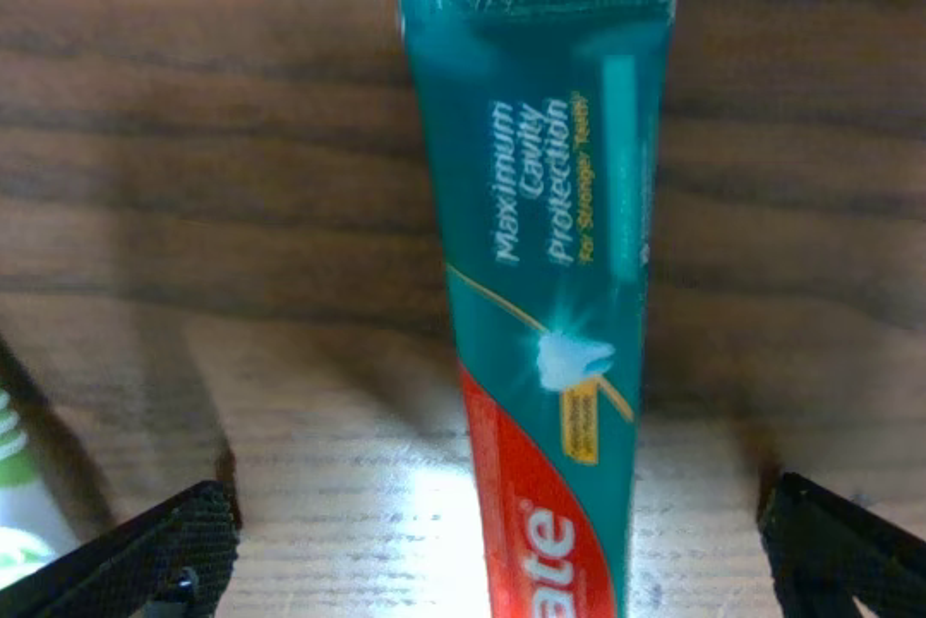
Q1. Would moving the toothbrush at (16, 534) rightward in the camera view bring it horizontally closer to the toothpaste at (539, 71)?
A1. yes

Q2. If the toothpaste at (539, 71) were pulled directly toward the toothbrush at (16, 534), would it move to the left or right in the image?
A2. left

